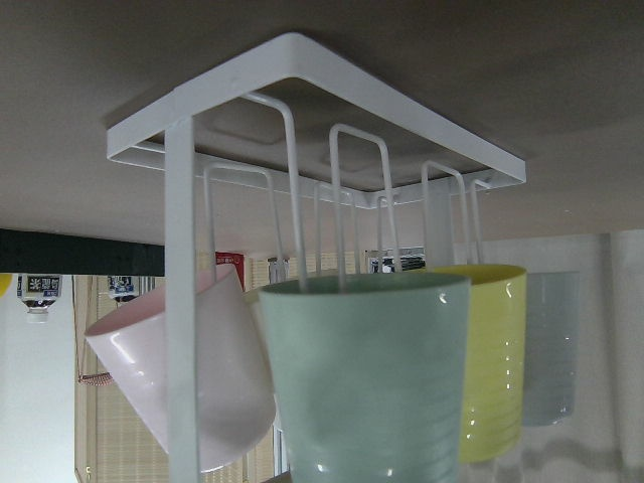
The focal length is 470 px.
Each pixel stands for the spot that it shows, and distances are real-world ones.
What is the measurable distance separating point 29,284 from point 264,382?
2.146 feet

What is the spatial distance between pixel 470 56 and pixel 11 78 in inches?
6.52

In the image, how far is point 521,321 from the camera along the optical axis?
204 mm

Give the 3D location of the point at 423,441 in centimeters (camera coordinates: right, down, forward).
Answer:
(3.0, 5.9, 14.0)

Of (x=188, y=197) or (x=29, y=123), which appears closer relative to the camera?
(x=188, y=197)

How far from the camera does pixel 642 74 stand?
18.6 centimetres

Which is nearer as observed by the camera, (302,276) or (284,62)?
(284,62)

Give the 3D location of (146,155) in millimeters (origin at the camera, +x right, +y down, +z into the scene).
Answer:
(-89, -45, 238)

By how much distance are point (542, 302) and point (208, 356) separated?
0.164 metres

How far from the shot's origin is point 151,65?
0.540ft

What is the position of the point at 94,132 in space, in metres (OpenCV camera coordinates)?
(-0.110, -0.054, 0.225)

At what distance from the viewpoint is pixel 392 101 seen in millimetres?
185

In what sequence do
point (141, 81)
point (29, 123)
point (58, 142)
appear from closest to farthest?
point (141, 81)
point (29, 123)
point (58, 142)

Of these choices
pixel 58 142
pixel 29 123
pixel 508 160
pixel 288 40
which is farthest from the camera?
pixel 508 160

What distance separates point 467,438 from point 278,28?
174mm

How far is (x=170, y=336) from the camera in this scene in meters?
0.180

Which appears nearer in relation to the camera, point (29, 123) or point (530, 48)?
point (530, 48)

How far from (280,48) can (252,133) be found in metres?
0.094

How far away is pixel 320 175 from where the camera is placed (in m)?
0.326

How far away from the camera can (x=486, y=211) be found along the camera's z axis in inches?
19.75

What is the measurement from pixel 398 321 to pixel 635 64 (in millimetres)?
139

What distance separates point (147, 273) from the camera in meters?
0.667

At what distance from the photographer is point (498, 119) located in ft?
0.751
